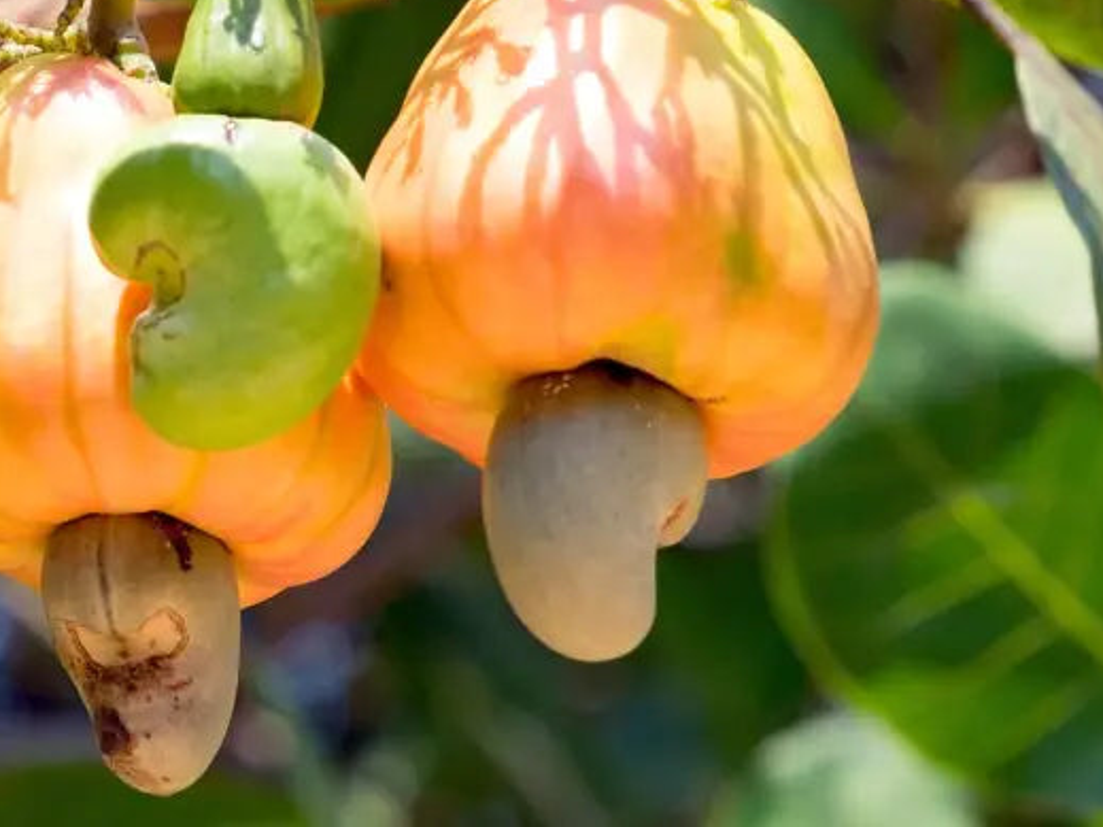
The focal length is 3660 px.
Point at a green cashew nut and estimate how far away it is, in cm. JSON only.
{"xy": [239, 275], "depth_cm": 39.0}
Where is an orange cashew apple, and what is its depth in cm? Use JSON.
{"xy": [83, 445], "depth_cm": 40.4}
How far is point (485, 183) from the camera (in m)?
0.41
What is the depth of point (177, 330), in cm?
39.0
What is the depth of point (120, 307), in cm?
40.7
